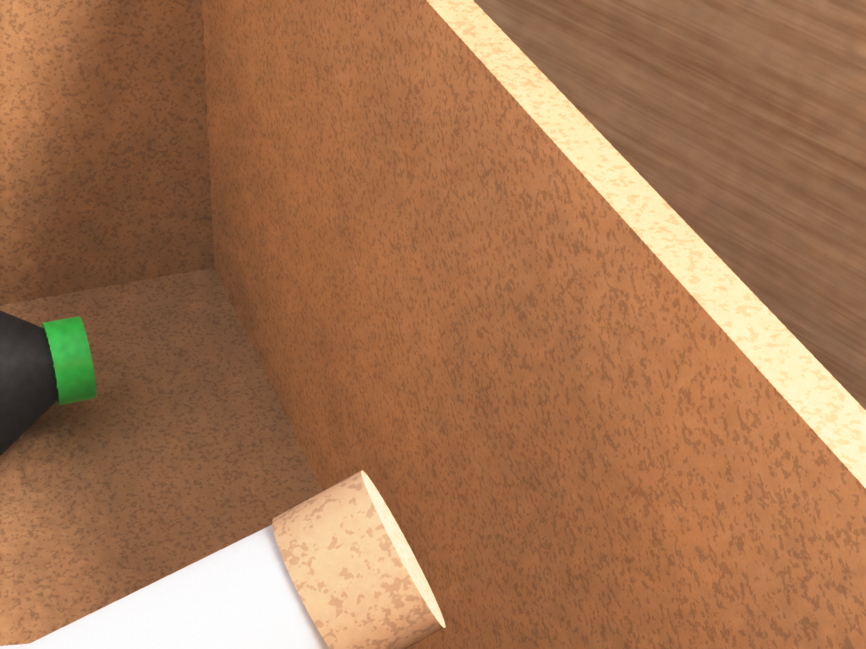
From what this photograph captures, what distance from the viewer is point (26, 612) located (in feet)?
1.52

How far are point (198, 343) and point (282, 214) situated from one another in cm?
10.4

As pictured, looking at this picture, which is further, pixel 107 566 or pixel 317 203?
pixel 107 566

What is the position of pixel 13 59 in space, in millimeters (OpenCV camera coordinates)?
(-153, -97, 531)

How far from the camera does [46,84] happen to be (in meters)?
0.54

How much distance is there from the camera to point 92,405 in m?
0.54

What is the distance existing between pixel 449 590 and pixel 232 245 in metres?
0.22

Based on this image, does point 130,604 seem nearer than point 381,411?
Yes

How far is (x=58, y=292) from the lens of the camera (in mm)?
597

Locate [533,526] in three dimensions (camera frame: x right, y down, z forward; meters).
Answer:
(0.023, 0.046, 0.332)

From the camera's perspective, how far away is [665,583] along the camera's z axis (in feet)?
0.90

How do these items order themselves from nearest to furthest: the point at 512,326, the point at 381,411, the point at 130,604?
the point at 130,604 < the point at 512,326 < the point at 381,411

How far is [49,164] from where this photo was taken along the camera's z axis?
561mm

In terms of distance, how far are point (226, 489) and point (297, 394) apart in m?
0.04

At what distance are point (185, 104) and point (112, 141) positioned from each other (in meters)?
0.03

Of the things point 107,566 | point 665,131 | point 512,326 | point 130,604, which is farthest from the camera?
point 665,131

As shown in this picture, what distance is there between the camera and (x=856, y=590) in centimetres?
21.6

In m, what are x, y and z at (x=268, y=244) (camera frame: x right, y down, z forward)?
(-0.059, -0.029, 0.520)

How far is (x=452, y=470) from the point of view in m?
0.38

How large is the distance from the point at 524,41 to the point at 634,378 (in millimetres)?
362

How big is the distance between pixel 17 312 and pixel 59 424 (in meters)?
0.07

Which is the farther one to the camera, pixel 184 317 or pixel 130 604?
pixel 184 317

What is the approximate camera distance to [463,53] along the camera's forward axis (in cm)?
31.8
